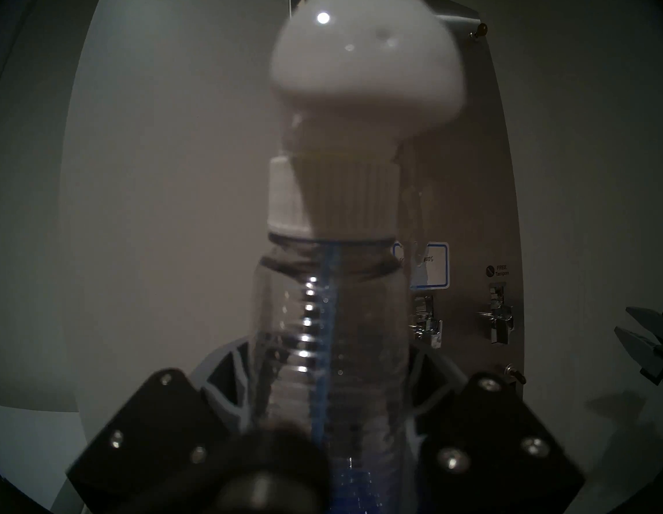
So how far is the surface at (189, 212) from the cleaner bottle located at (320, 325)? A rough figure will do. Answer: 29 cm
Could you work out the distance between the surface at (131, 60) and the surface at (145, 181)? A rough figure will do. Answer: 17 cm
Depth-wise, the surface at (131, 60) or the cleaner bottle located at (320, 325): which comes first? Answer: the cleaner bottle located at (320, 325)
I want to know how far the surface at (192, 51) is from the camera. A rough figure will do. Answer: 31 cm
